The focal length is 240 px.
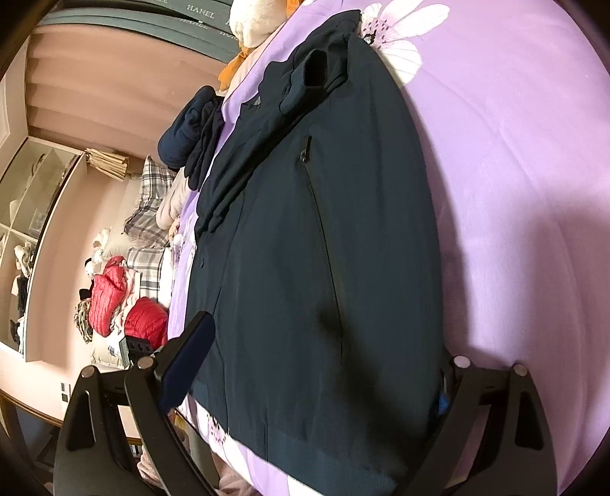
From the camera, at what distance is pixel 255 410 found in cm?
16.6

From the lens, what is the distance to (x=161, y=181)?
4.072ft

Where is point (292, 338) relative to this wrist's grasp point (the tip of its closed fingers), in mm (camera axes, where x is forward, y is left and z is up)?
(20, 10, -23)

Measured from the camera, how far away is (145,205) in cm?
113.7

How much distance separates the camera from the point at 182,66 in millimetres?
885

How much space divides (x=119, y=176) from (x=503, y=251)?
2114 millimetres

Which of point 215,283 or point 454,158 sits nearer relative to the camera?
point 454,158

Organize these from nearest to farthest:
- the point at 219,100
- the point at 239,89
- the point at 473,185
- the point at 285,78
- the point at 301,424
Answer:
the point at 473,185, the point at 301,424, the point at 285,78, the point at 239,89, the point at 219,100

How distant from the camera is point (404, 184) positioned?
0.11m

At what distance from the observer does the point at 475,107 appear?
8.8cm

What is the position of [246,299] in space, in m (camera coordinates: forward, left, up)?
(0.207, 0.055, -0.046)

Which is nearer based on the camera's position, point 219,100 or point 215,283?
point 215,283

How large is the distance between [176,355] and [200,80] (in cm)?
152.5

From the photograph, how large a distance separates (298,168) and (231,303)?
0.492ft

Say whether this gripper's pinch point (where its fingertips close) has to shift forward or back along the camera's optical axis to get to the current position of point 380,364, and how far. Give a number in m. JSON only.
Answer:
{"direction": "back", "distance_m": 0.033}

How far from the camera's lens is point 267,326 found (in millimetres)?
174

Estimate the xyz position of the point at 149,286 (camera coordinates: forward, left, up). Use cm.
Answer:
(94.2, 76.3, -18.2)

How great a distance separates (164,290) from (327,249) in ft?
2.90

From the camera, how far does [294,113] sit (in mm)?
231

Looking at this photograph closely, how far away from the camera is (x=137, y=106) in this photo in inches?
40.18

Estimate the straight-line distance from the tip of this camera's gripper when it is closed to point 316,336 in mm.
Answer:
18

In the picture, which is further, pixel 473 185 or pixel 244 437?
pixel 244 437

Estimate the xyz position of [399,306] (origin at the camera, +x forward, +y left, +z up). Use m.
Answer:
(0.097, -0.042, -0.026)

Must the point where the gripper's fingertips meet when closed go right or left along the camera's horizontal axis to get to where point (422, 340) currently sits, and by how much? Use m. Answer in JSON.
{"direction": "right", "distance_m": 0.047}

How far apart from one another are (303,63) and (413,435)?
330mm

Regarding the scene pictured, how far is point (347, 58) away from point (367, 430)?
0.29m

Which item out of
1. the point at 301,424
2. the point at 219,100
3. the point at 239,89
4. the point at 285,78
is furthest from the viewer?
the point at 219,100
